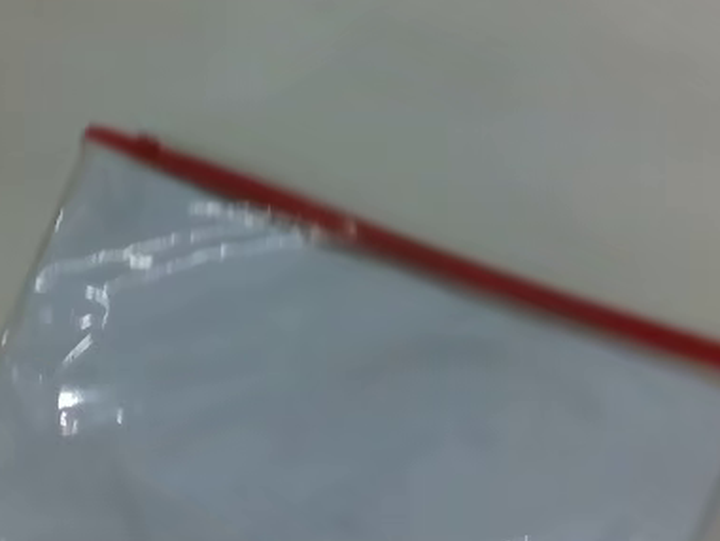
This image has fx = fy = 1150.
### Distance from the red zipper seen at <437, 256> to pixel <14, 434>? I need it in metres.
0.189

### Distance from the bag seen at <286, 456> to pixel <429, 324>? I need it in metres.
0.074

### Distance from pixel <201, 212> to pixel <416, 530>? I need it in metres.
0.169

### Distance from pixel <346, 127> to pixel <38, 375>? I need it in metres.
0.168

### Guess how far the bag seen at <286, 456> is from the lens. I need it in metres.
0.431

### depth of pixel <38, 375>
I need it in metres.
0.474

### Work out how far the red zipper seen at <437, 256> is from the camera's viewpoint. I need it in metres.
0.453

